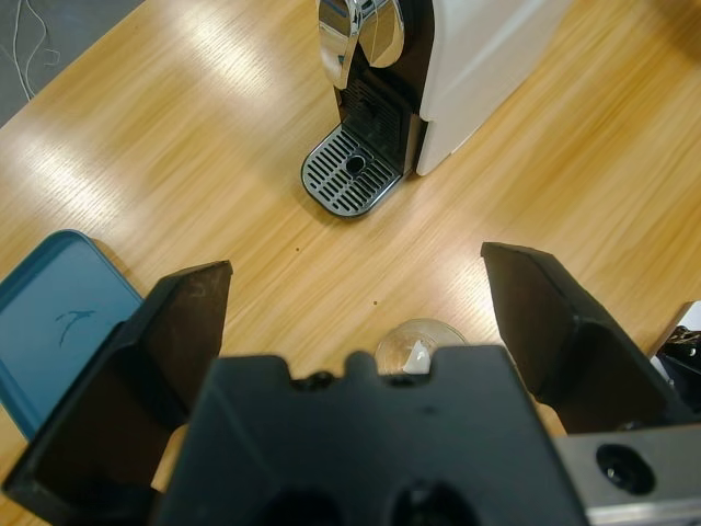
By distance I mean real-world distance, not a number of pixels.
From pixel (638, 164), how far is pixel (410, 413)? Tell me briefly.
Estimated: 0.433 m.
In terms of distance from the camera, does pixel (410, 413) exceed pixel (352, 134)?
no
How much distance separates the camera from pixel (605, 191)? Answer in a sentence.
Pixel (605, 191) sits about 0.334 m away.
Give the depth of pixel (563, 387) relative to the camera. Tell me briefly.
0.083 m.
